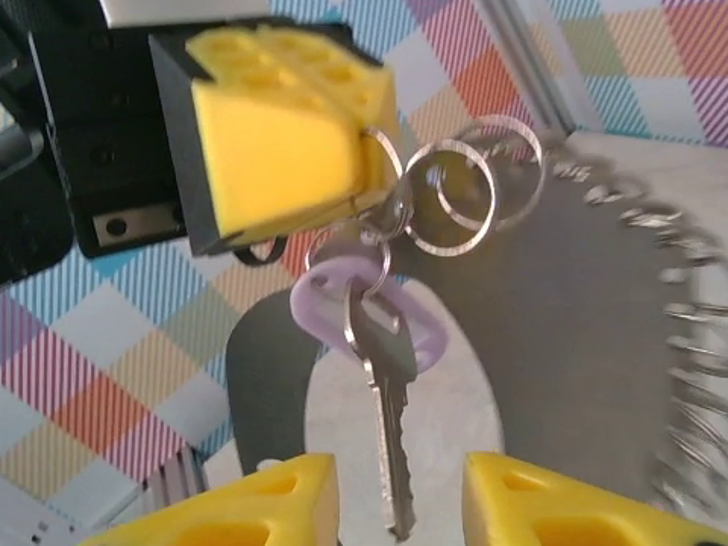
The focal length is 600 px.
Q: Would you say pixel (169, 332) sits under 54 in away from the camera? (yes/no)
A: yes
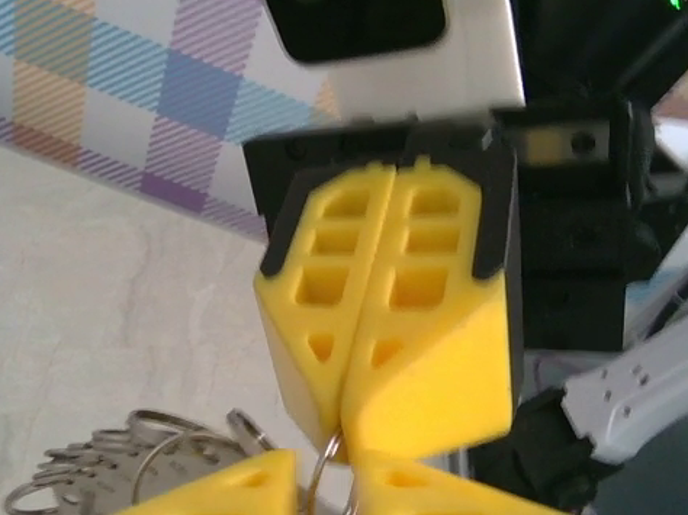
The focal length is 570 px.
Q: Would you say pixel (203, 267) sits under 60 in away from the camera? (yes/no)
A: yes
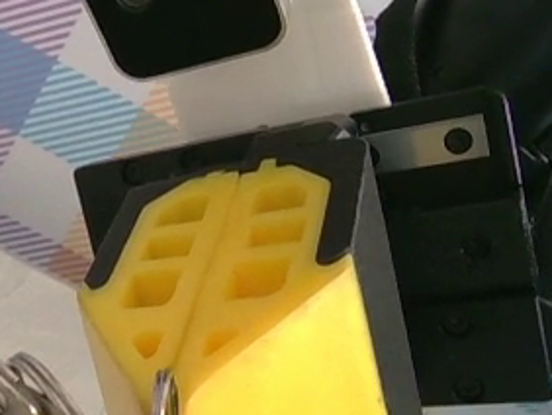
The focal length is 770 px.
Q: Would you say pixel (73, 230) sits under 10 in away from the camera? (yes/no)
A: no
